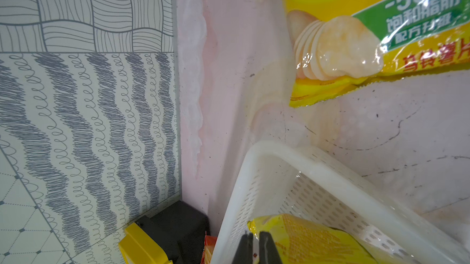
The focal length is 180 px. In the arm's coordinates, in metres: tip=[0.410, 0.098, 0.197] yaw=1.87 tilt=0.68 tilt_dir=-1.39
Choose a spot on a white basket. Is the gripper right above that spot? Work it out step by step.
White basket: pixel (296, 181)
Where the gripper would land: (311, 177)
Offset right in the image ~ -0.054 m
Offset up in the image ~ -0.081 m
Image right, in the arm's axes = (cos(yaw), sin(yaw)) = (cos(1.87), sin(1.87)) = (-0.295, 0.956)
Image up, in the arm's axes = (-sin(yaw), cos(yaw)) = (-0.956, -0.295)
Move = offset right * image right + offset up * image up = -0.054 * (-0.295, 0.956) + (-0.081) * (-0.956, -0.295) = (0.093, -0.028) m
Goal = tip + move = (0.410, 0.098) + (0.093, -0.028) = (0.503, 0.070) m
Distance to move = sqrt(0.093**2 + (-0.028)**2) = 0.097 m
Lined up (within 0.02 m)? 0.097 >= 0.02, so no
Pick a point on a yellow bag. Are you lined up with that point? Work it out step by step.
Yellow bag: pixel (369, 32)
Where the gripper would land: (311, 177)
Offset right in the image ~ 0.014 m
Offset up in the image ~ 0.101 m
Image right, in the arm's axes = (cos(yaw), sin(yaw)) = (cos(1.87), sin(1.87)) = (-0.295, 0.956)
Image up, in the arm's axes = (-sin(yaw), cos(yaw)) = (-0.956, -0.295)
Move = offset right * image right + offset up * image up = 0.014 * (-0.295, 0.956) + 0.101 * (-0.956, -0.295) = (-0.101, -0.016) m
Goal = tip + move = (0.410, 0.098) + (-0.101, -0.016) = (0.309, 0.082) m
Distance to move = sqrt((-0.101)**2 + (-0.016)**2) = 0.102 m
Lined up (within 0.02 m)? 0.102 >= 0.02, so no
